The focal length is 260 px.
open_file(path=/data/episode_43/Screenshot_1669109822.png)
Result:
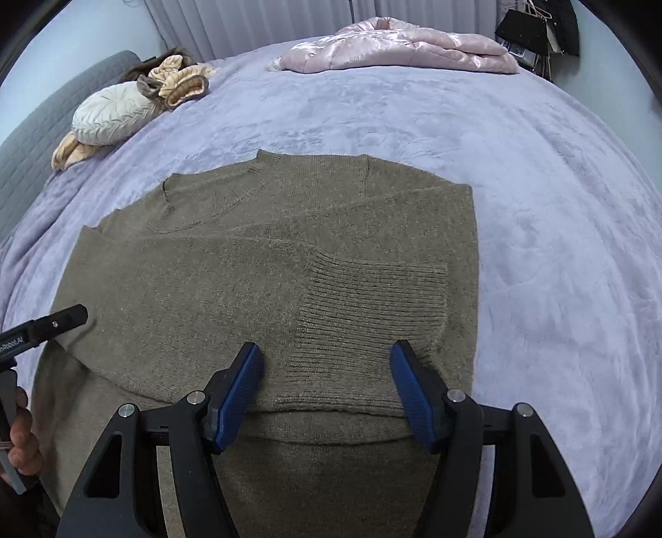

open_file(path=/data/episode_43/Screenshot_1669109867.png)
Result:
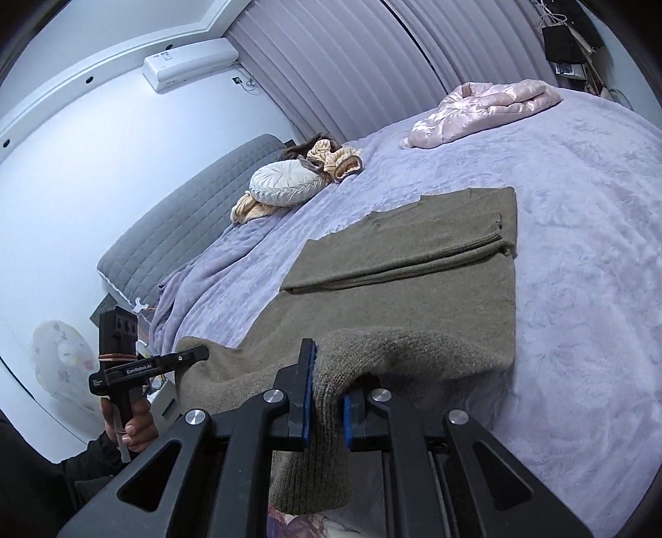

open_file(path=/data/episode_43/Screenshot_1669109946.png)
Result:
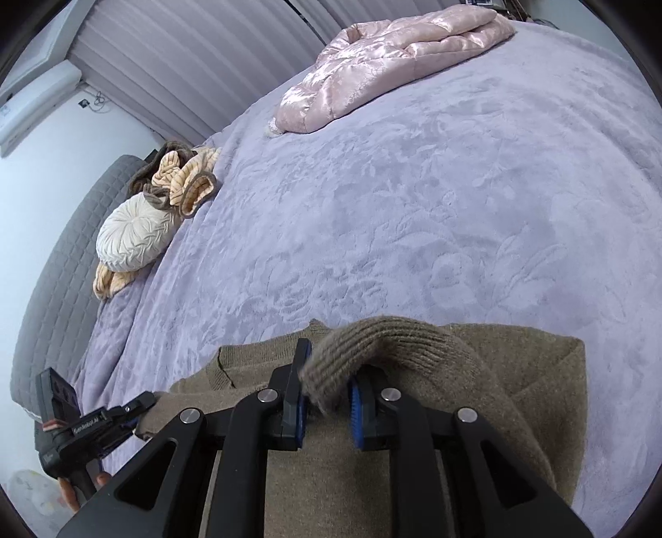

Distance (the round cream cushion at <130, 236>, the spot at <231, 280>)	548 mm.
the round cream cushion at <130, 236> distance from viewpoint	594 mm.
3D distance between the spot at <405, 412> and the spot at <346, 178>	254 mm.
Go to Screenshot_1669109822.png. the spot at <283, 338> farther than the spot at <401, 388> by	30 mm.
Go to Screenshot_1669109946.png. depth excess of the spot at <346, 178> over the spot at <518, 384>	171 mm.
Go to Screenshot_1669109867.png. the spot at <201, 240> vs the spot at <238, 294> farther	The spot at <201, 240>.
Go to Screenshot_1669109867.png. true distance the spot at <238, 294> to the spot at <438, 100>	1839 mm.
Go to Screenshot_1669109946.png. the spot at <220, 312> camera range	310 mm.
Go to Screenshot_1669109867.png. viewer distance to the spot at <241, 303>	607 mm.
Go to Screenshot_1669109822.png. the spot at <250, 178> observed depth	208 mm.
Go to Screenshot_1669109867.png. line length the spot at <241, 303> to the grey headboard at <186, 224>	990 mm.
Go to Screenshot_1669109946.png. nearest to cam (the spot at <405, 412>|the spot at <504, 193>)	The spot at <405, 412>.
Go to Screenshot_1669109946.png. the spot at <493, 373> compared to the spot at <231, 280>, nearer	The spot at <493, 373>.
